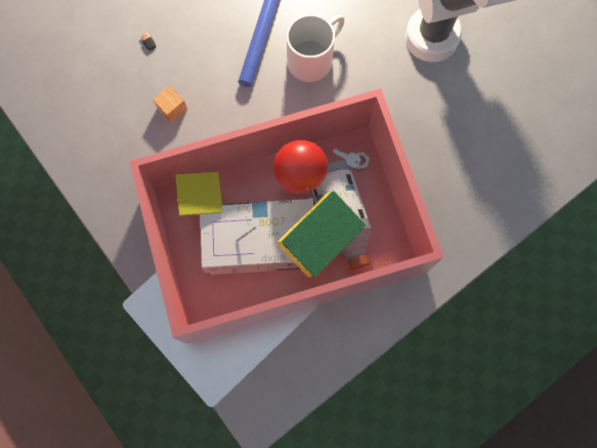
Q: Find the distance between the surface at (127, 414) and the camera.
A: around 1825 millimeters
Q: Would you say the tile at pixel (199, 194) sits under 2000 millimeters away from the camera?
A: yes
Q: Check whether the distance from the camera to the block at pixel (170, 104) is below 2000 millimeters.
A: yes
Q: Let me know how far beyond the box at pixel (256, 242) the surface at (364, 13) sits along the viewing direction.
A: around 167 millimeters
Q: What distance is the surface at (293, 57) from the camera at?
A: around 1076 millimeters
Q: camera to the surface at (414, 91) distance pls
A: around 1133 millimeters
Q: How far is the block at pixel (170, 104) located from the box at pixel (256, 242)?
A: around 277 millimeters
